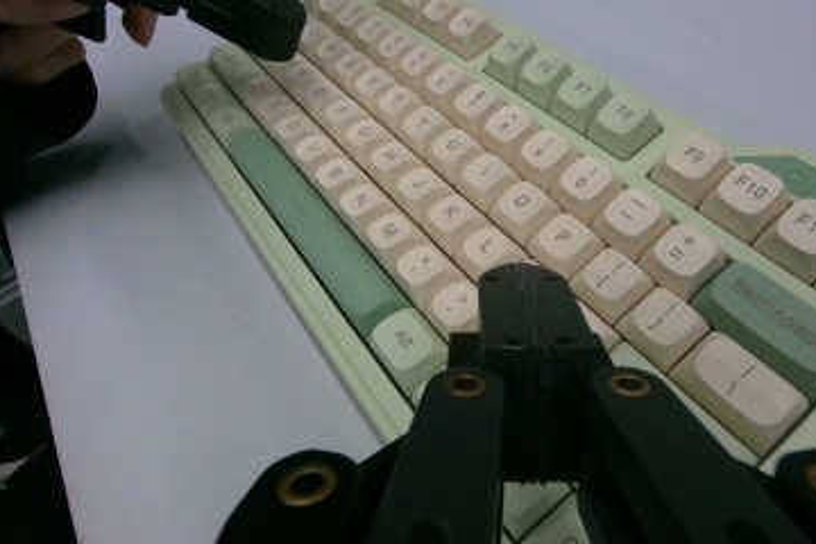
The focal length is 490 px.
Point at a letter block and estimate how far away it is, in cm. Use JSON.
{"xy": [472, 243], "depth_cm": 15.7}
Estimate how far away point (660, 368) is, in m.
0.13
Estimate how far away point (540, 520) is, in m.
0.10
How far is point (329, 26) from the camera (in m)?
0.23
